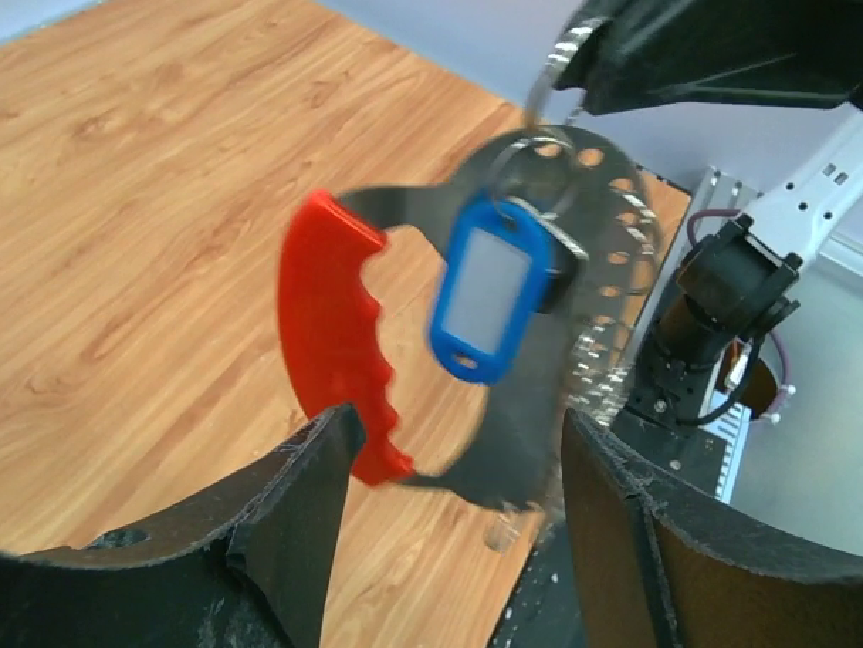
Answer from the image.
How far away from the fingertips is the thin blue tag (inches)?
Roughly 1.6 inches

